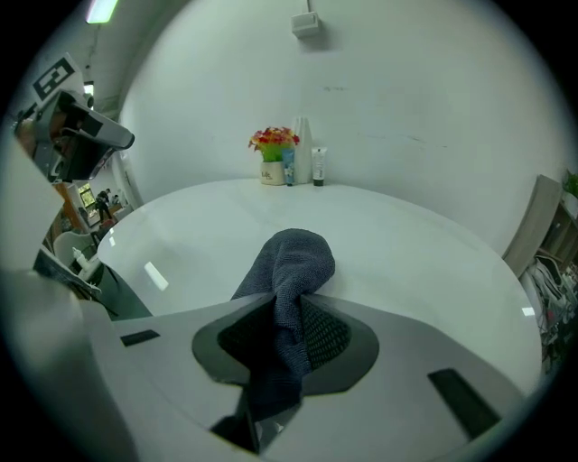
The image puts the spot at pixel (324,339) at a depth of 7 cm.
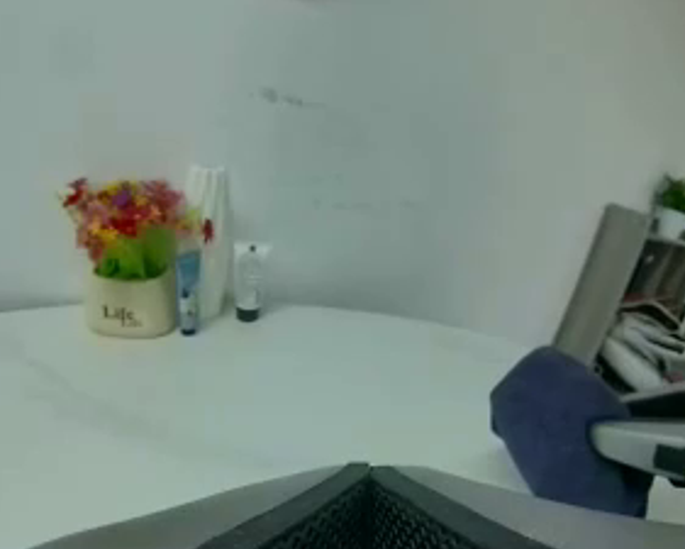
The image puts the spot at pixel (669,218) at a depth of 102 cm.
